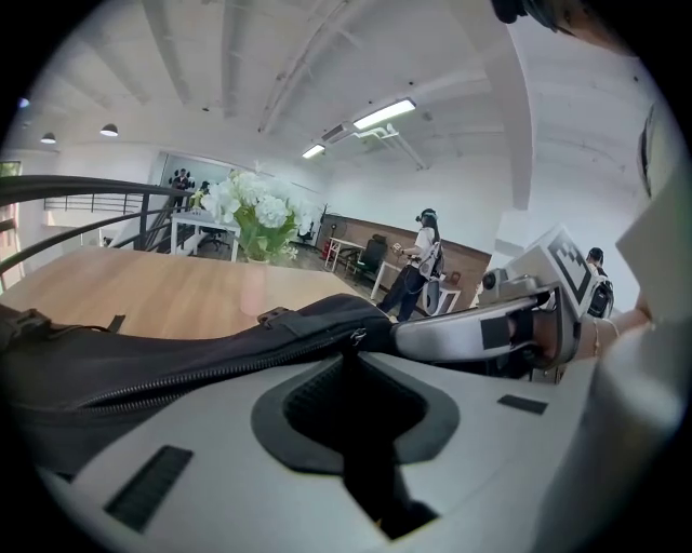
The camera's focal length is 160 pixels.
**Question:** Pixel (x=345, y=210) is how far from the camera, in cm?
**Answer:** 443.5 cm

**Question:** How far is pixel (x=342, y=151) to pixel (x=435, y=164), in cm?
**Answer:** 249.5 cm

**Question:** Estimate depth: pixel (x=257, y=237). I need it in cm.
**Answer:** 24.0 cm

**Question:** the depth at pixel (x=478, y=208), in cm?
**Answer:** 213.7 cm

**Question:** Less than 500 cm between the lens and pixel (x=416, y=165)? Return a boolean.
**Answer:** true

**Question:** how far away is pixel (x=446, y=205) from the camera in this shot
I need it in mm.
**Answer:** 2539 mm

